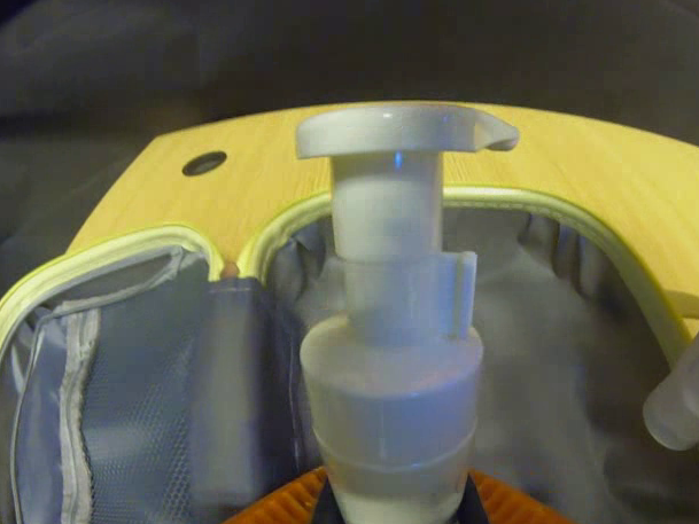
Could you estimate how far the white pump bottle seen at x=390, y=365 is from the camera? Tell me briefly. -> Measured from the camera, the white pump bottle seen at x=390, y=365 is 8.1 centimeters away.
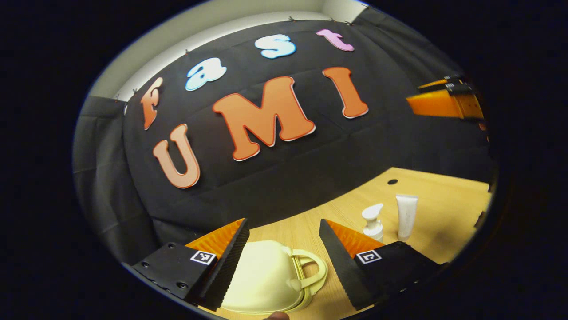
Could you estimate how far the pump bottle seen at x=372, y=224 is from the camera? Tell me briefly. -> Measured from the camera, the pump bottle seen at x=372, y=224 is 22.0 centimeters away.
